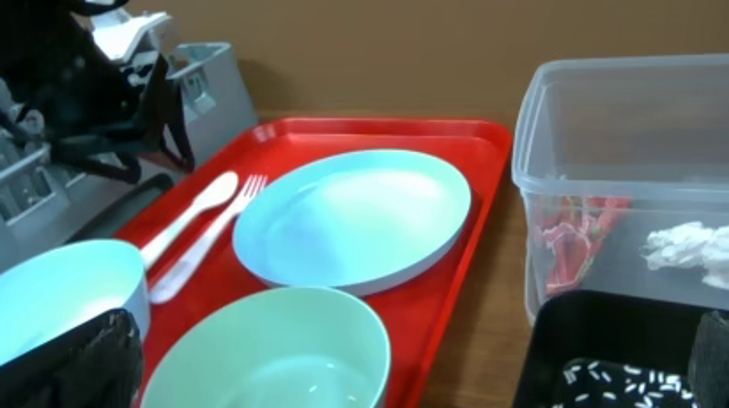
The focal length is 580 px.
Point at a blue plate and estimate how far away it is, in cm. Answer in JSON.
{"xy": [352, 225], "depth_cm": 45.4}
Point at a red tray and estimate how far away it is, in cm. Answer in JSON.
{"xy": [282, 145], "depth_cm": 61.4}
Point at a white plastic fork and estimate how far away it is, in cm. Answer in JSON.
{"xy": [170, 281], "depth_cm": 41.8}
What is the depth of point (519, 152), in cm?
32.2
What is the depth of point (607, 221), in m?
0.29
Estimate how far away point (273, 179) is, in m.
0.55
